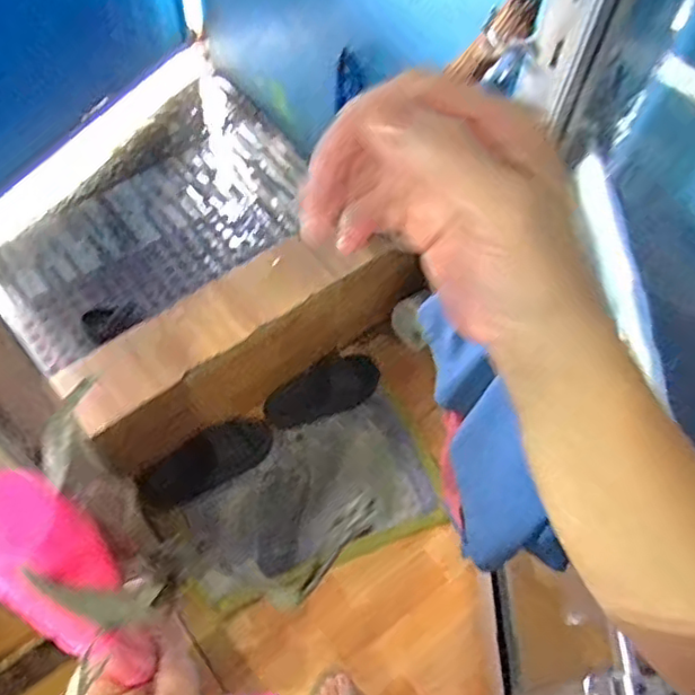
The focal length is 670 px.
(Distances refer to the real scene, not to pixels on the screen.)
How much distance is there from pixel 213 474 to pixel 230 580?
0.744ft

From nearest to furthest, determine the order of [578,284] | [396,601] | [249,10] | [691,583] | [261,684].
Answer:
[578,284] < [691,583] < [261,684] < [396,601] < [249,10]

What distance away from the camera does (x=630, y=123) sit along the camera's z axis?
230.4 cm

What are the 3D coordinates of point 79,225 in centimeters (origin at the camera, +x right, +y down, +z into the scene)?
(-73.8, -33.3, 183.4)

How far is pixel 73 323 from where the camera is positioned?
1.631m

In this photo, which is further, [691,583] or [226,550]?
[226,550]

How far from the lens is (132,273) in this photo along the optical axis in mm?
1742

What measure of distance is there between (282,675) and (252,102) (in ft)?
5.466

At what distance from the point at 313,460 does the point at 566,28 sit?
95.4 centimetres

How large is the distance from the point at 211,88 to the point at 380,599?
1.689 m

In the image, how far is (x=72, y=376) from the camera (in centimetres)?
125.4

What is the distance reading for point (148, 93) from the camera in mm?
2209

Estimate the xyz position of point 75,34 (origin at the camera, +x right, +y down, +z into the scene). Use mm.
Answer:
(-753, -859, 1871)

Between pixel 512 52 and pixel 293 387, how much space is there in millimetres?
828

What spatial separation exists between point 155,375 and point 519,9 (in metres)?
0.848

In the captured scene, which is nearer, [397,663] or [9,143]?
[397,663]

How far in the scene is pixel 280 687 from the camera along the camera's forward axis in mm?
1218

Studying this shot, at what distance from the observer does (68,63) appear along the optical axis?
1.902 m

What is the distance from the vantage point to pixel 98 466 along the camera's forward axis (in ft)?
2.715

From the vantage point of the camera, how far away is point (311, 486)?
4.786ft

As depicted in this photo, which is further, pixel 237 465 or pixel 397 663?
pixel 237 465

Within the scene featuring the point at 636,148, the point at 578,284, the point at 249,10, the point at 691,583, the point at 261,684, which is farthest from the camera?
the point at 636,148

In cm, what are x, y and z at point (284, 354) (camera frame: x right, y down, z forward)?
(-14.5, 1.9, 153.0)
